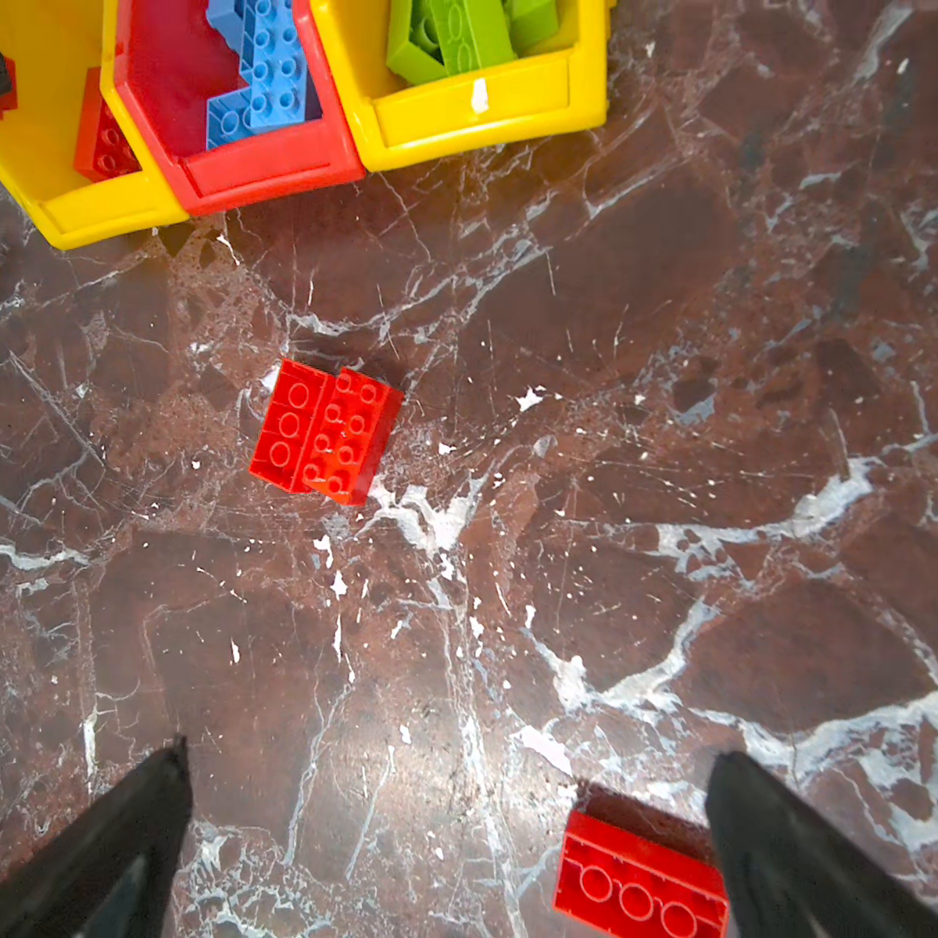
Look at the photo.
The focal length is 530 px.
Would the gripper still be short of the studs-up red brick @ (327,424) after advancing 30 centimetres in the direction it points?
No
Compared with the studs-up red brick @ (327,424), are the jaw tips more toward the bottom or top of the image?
Bottom
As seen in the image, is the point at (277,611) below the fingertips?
No
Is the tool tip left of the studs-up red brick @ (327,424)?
No
